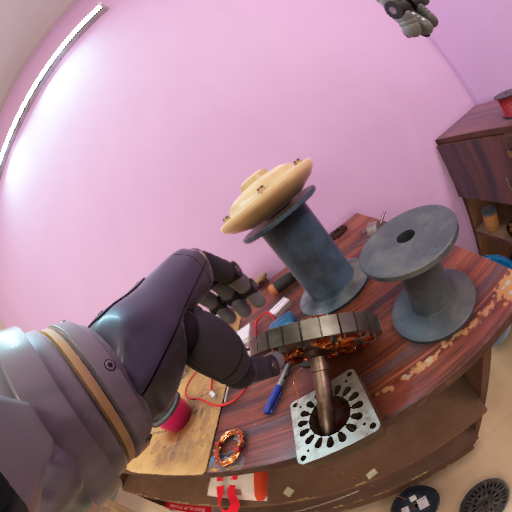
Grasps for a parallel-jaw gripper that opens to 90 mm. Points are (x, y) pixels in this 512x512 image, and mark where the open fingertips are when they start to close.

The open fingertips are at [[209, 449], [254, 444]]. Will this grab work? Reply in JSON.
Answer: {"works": true}

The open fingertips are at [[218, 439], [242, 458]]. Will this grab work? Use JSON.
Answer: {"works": true}

